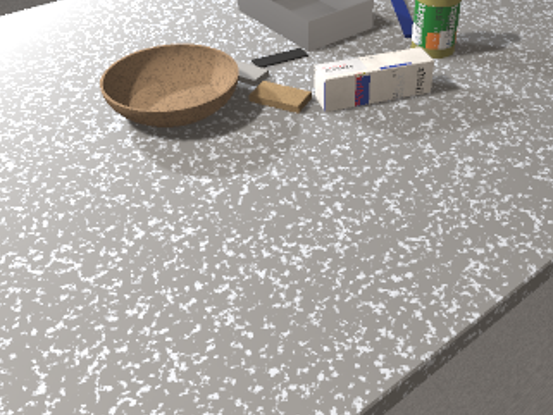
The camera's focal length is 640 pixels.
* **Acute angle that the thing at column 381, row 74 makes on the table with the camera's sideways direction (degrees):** 16
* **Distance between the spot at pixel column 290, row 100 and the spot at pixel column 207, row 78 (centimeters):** 12.8
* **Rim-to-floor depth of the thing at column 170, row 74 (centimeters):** 3.8
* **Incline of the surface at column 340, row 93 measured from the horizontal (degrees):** 90
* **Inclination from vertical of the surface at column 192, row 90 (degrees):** 90
